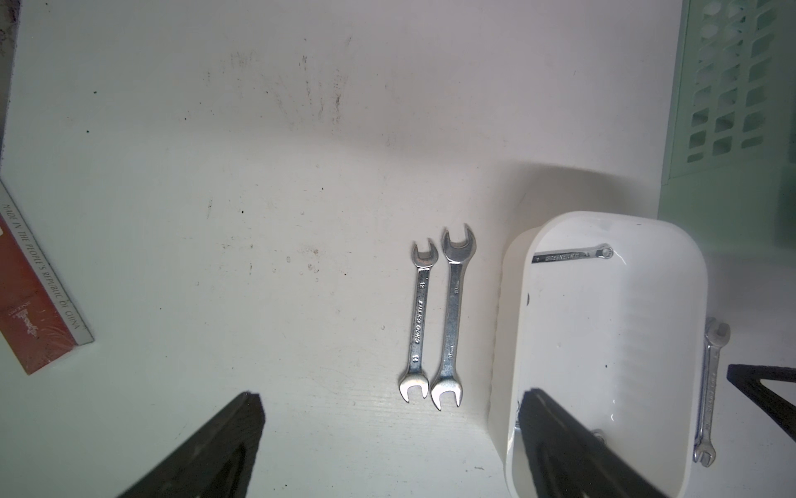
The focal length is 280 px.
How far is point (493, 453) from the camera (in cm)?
29.1
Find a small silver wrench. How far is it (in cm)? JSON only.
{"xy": [717, 330], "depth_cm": 30.6}
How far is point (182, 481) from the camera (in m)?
0.061
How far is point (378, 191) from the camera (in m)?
0.283
